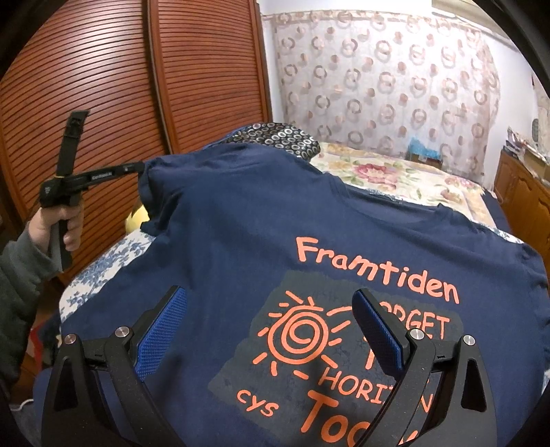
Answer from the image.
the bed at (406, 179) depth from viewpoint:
0.94 m.
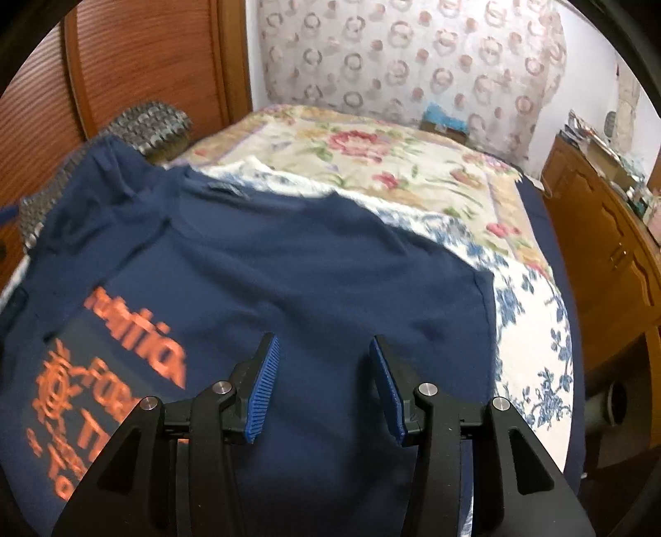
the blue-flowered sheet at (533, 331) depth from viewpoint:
0.14 m.
